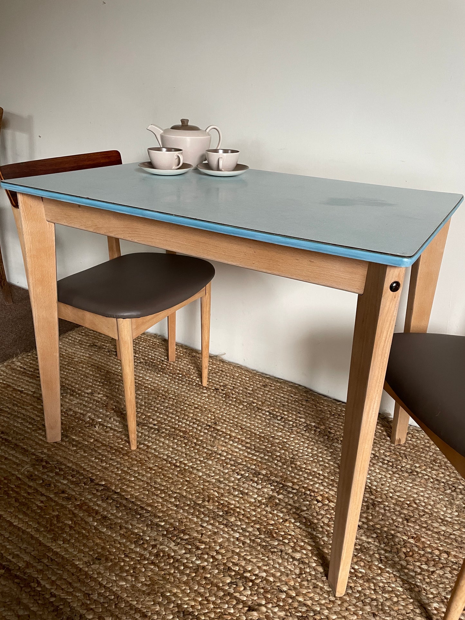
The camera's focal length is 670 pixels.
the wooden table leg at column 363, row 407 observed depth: 135.9 centimetres
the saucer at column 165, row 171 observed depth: 179.8 centimetres
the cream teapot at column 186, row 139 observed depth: 187.8 centimetres
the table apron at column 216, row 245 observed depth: 144.6 centimetres
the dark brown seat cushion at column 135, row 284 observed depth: 186.7 centimetres
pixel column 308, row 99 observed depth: 193.7 centimetres
